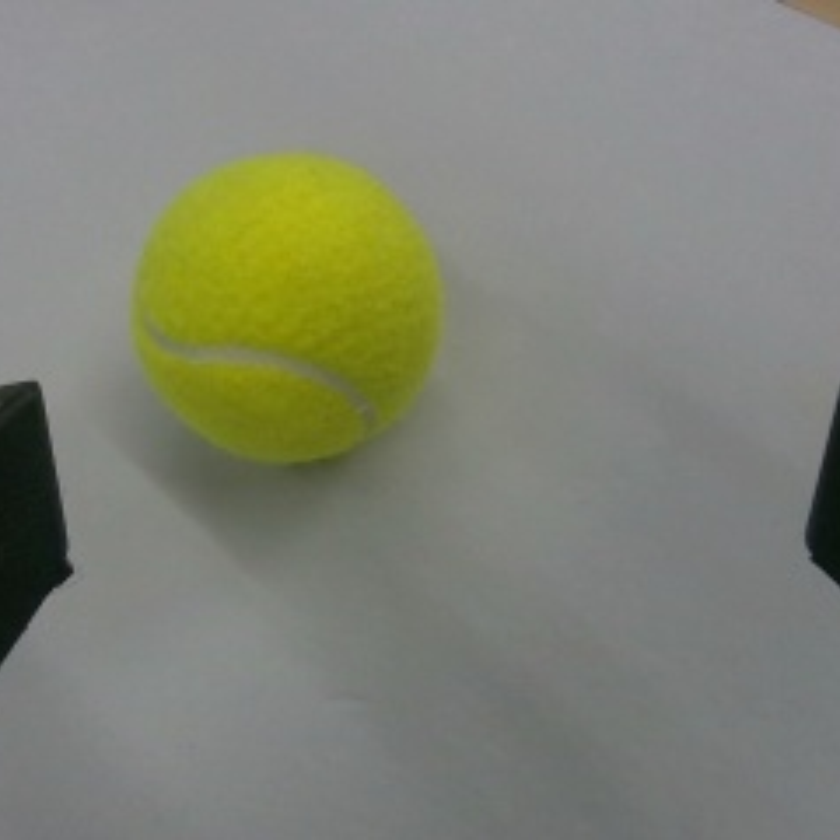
Measured across, the tennis ball at (x=285, y=320) comes to 2.4 inches.
